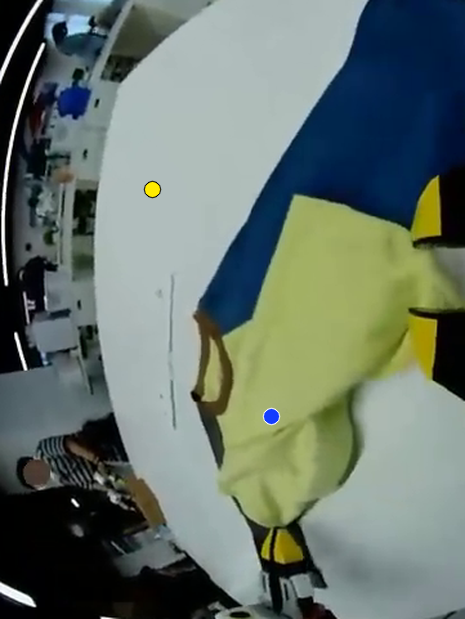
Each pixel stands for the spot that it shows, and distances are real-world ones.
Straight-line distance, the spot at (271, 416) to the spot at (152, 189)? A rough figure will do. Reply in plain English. 34 centimeters or so.
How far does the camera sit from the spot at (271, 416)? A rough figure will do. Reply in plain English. About 19 centimeters from the camera.
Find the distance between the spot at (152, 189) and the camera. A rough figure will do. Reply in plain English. 37 centimeters.
